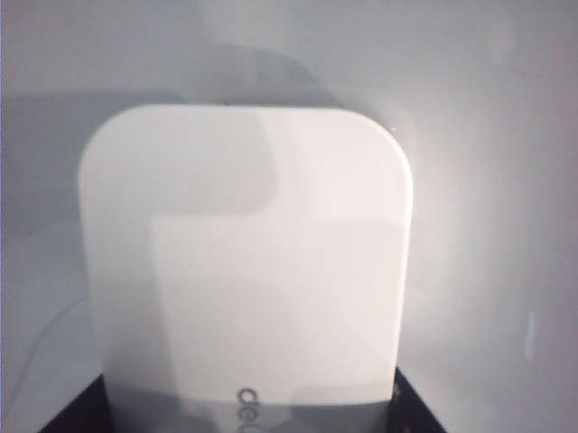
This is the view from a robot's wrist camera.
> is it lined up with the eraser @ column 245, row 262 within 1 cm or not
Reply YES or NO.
NO.
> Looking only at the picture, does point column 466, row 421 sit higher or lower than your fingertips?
Lower.
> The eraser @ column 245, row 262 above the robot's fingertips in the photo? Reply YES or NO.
YES.
